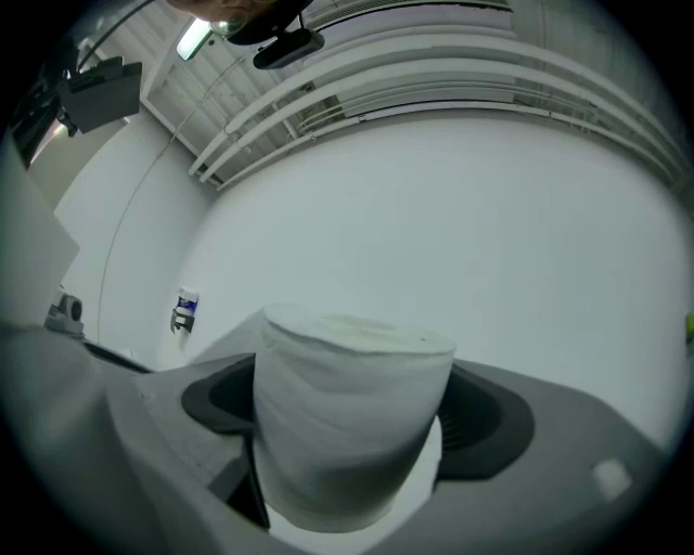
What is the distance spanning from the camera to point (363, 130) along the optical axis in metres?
0.992

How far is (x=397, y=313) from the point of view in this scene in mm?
371

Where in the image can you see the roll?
(349, 416)

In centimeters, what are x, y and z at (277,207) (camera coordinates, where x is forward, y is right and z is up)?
(85.7, -41.0, 39.5)

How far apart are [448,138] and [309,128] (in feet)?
3.977

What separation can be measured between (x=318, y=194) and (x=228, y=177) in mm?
2596

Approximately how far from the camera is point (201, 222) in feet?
5.600

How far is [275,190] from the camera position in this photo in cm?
100.1

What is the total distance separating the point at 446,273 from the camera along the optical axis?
1.198ft

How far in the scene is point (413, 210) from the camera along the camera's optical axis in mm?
485

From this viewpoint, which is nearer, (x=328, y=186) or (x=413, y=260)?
(x=413, y=260)

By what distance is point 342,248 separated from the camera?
1.716 feet

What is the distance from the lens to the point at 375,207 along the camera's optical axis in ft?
1.816

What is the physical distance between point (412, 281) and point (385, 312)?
0.103 meters

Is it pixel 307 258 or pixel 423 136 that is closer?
pixel 307 258

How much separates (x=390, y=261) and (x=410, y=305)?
5.16 inches

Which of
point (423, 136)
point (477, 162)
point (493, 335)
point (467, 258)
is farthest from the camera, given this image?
point (423, 136)

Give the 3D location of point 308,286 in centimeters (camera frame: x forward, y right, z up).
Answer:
(50.5, -12.6, -3.3)
